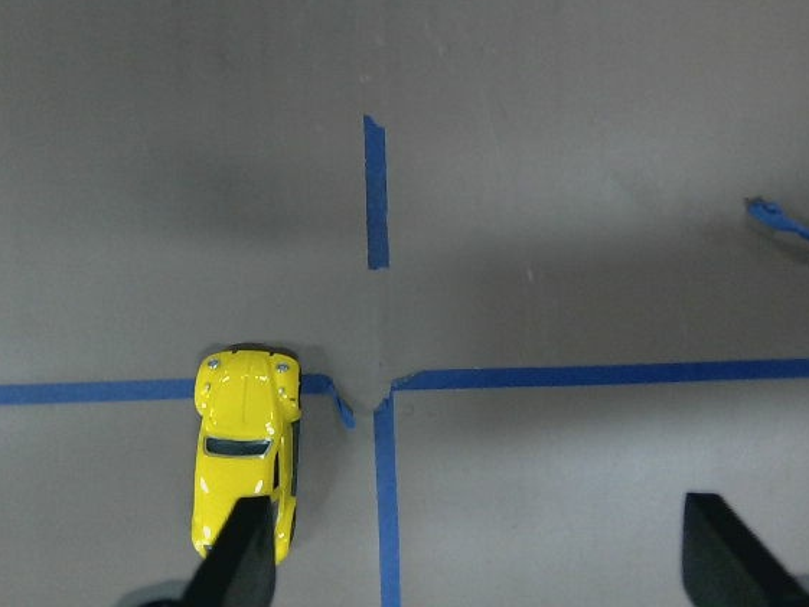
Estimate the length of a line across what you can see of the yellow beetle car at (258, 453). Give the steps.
Actual size ≈ 4.5 cm
Edge pixels: (198, 452), (296, 454)
Size in pixels = √((296 − 198)² + (454 − 452)²) = 98 px
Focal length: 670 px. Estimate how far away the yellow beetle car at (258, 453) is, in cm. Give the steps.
Distance from the camera = focal length × actual size / size in pixels = 670 × 4.5 / 98 = 30.8 cm
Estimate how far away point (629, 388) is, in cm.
33.8
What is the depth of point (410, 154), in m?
0.322
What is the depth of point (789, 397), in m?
0.342
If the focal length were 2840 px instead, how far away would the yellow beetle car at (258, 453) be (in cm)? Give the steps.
Distance from the camera = focal length × actual size / size in pixels = 2840 × 4.5 / 98 = 130.4 cm
